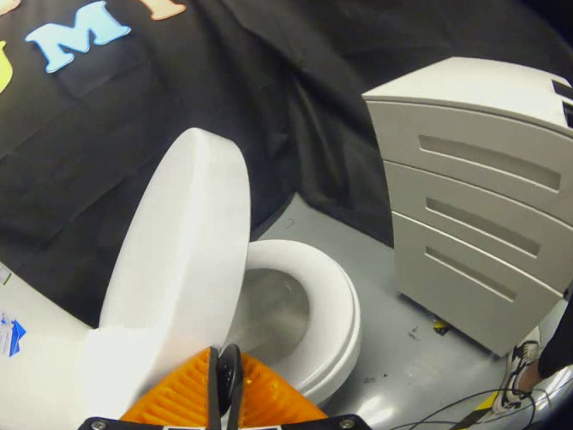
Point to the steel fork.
Not in the image.
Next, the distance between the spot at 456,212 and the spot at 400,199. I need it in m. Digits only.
0.125
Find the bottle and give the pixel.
Not in the image.
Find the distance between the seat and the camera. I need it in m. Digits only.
0.326
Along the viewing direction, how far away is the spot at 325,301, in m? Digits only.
0.345
